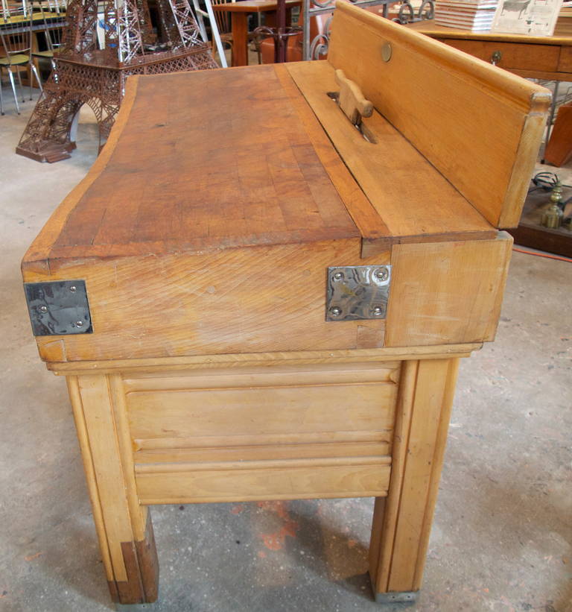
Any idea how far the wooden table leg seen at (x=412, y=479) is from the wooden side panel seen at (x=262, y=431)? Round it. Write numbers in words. One foot.
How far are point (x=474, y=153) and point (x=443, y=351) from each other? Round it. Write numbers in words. One foot.
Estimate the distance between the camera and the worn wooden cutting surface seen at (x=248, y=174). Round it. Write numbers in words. Five feet.
